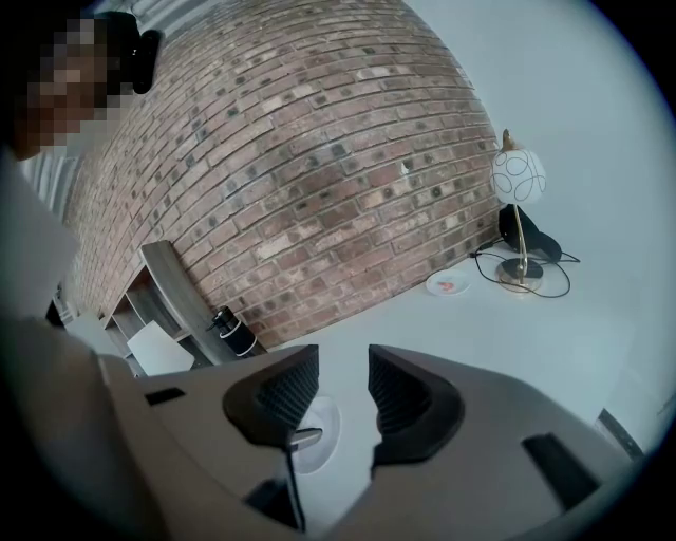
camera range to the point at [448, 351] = 30.0 centimetres
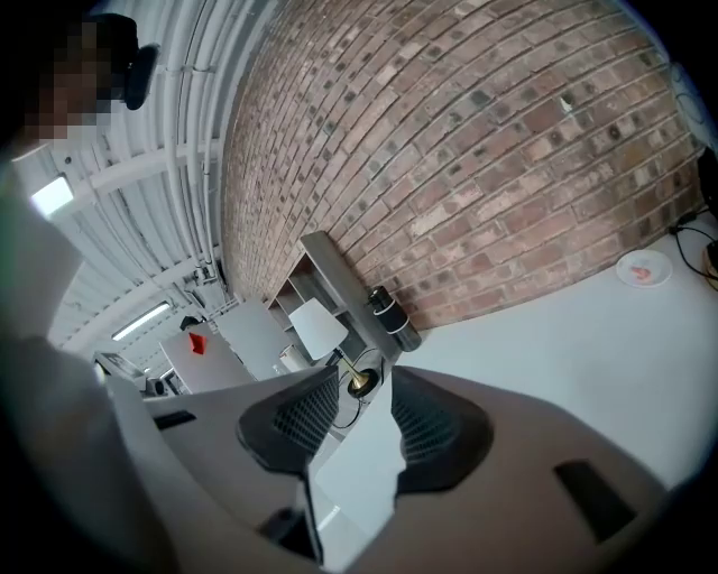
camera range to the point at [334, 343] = 51.4 centimetres
